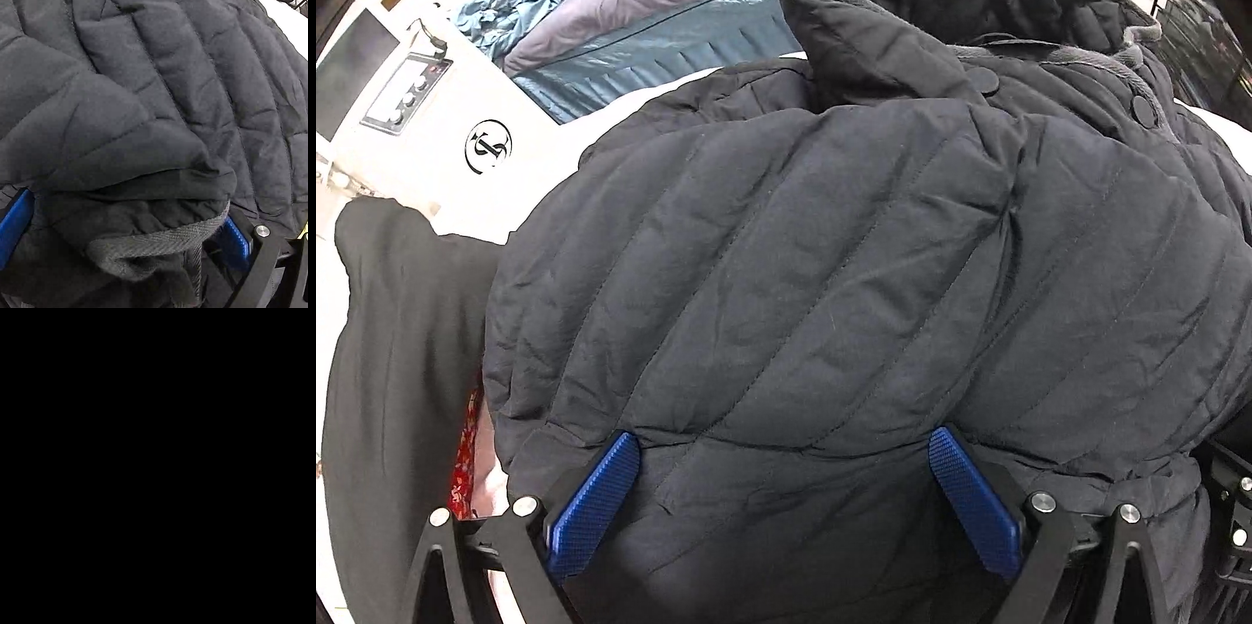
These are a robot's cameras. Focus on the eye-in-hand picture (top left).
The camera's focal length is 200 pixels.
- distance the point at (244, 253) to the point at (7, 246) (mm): 98
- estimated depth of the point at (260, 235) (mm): 74
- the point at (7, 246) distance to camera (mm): 65
